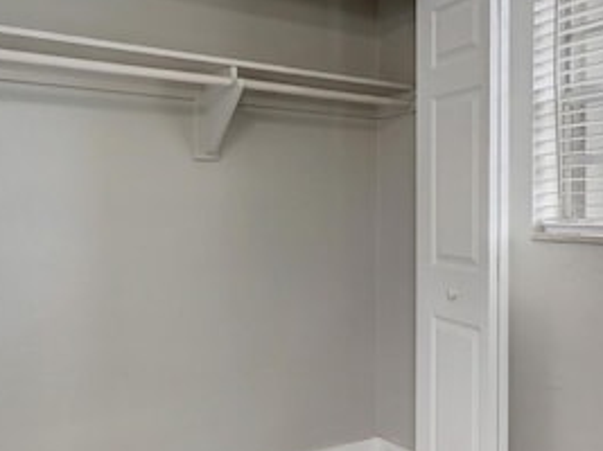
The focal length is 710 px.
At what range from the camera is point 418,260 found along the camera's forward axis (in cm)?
273

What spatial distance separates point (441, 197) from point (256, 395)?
3.93 feet

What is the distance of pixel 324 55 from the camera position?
327cm

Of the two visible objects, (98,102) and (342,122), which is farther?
(342,122)

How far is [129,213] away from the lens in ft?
9.26

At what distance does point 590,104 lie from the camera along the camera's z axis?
2314mm

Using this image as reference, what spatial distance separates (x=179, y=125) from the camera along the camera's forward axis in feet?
9.53

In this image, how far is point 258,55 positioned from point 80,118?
2.66 ft

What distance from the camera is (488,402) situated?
2.34m

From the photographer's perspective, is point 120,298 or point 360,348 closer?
point 120,298

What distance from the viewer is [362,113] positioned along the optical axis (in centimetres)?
332

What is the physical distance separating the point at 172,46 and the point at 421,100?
1.02 meters

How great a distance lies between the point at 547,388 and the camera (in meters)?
2.50

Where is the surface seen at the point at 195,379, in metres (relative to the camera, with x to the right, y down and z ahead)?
(-0.41, 0.62, 2.97)

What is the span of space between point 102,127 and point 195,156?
14.6 inches

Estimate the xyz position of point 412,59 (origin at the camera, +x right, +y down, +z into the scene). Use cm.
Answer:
(51, -76, 318)

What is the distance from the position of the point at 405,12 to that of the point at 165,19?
1073 millimetres

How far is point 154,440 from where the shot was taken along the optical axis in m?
2.88

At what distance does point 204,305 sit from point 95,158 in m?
0.72

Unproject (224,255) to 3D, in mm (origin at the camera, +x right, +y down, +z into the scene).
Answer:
(-303, 124, 3029)

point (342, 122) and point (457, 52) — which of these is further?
point (342, 122)
